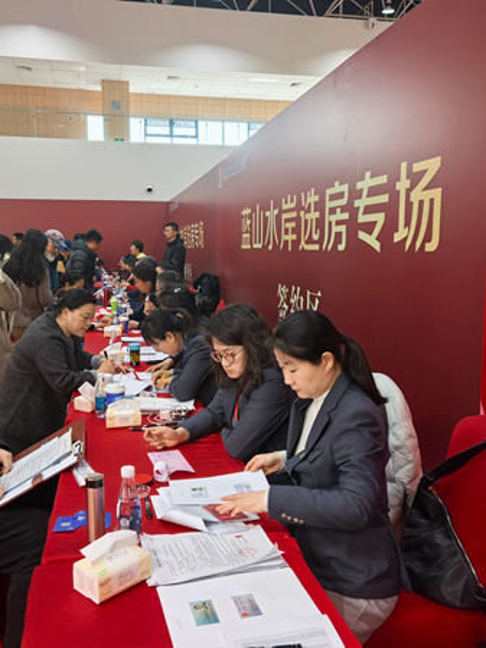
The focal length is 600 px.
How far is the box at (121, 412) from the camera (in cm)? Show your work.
Endpoints: (105, 413), (141, 413)
Actual size: about 15.2 cm
Size in pixels = 141 - 105 = 36 px
Depth = focal length * actual size / size in pixels = 600 * 15.2 / 36 = 253.3 cm
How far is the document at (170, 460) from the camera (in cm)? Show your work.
Endpoints: (147, 454), (195, 472)
Actual size: about 17.9 cm
Size in pixels = sqrt((195 - 147)^2 + (472 - 454)^2) = 51 px
Depth = focal length * actual size / size in pixels = 600 * 17.9 / 51 = 210.6 cm
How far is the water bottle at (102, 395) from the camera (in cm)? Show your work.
Endpoints: (102, 374), (98, 416)
Actual size: about 18.5 cm
Size in pixels = sqrt((102 - 98)^2 + (416 - 374)^2) = 42 px
Depth = focal length * actual size / size in pixels = 600 * 18.5 / 42 = 264.3 cm
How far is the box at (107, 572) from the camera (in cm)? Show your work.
Endpoints: (72, 586), (151, 565)
Actual size: about 17.8 cm
Size in pixels = sqrt((151 - 72)^2 + (586 - 565)^2) = 82 px
Depth = focal length * actual size / size in pixels = 600 * 17.8 / 82 = 130.2 cm
